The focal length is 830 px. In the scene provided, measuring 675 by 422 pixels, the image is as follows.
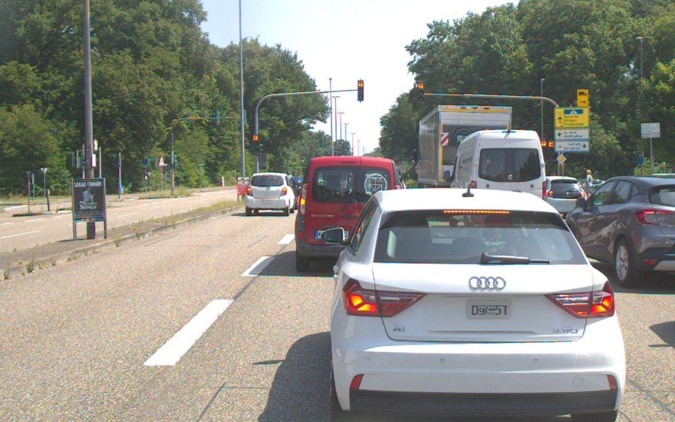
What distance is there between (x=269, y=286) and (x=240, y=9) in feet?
108

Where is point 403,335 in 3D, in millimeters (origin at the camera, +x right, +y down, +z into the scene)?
(357, 635, 4462)

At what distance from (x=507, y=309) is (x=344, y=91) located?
43.5 metres

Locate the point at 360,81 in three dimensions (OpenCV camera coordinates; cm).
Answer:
(130, -708, 4701)

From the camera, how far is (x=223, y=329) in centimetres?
837

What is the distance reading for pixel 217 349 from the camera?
24.3ft

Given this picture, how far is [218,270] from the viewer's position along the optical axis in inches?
525

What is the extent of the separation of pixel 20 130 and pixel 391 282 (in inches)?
3028

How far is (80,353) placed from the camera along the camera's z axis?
23.5 ft

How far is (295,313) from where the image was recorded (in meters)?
9.30

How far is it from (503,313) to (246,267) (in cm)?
962

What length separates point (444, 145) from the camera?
2868 centimetres

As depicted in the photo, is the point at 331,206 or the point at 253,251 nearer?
the point at 331,206

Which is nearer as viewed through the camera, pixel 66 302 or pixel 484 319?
pixel 484 319

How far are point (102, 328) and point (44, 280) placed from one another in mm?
4097

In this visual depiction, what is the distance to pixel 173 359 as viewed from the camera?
692cm

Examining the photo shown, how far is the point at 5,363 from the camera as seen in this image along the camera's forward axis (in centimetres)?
683

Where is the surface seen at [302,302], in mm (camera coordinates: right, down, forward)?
(-412, 1040, 10003)

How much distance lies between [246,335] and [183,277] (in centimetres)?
463

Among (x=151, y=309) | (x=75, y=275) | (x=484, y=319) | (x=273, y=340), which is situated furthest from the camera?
(x=75, y=275)

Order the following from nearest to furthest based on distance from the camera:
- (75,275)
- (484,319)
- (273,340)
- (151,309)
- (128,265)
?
(484,319)
(273,340)
(151,309)
(75,275)
(128,265)

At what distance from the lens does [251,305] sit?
9.78 m

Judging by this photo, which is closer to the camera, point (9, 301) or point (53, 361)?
point (53, 361)
